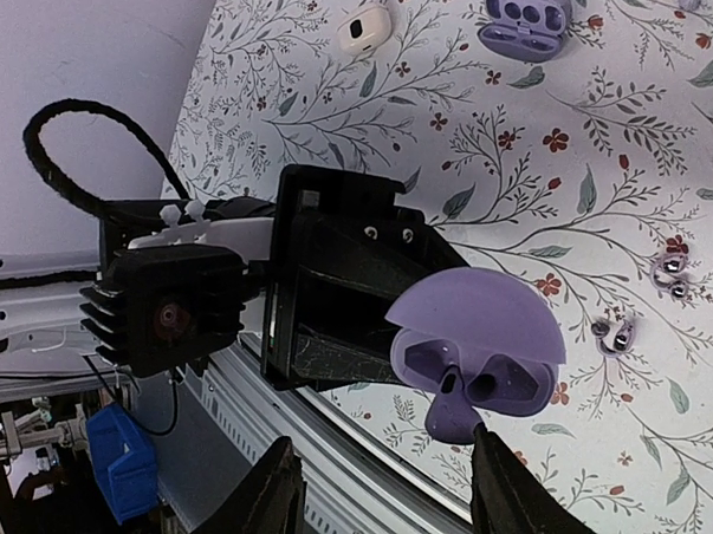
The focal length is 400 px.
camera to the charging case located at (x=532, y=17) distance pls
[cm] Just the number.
23.1
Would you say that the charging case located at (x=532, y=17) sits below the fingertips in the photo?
no
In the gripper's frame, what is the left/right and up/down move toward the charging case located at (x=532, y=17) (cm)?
right 10.3 / up 13.1
